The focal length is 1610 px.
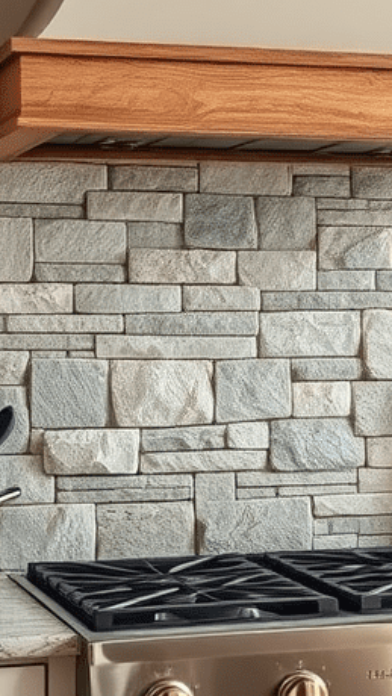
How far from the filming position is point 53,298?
3.18 m

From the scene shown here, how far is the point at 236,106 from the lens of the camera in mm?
2779

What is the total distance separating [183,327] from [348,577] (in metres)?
0.65

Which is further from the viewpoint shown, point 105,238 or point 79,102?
point 105,238

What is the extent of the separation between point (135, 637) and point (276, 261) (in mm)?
1061

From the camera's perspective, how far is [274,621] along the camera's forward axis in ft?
8.47

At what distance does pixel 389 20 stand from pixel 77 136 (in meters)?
0.61

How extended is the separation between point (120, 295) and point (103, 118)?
1.88ft

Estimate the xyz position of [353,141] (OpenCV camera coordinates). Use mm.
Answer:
(290, -381, 2968)

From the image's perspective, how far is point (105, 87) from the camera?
272cm

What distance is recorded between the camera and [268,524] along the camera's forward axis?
10.8 ft

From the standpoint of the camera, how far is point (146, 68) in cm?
274

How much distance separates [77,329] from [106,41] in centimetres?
65

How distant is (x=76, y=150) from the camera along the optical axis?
3.15 meters

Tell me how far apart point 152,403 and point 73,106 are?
741 mm

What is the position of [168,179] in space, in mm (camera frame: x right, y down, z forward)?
(-54, -338, 3240)

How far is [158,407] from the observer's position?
323cm

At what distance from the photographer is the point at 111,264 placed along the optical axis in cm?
321

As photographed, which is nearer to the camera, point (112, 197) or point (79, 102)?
point (79, 102)

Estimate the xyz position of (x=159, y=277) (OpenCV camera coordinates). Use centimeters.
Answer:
(-7, -14, 323)

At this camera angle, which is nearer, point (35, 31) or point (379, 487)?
point (35, 31)
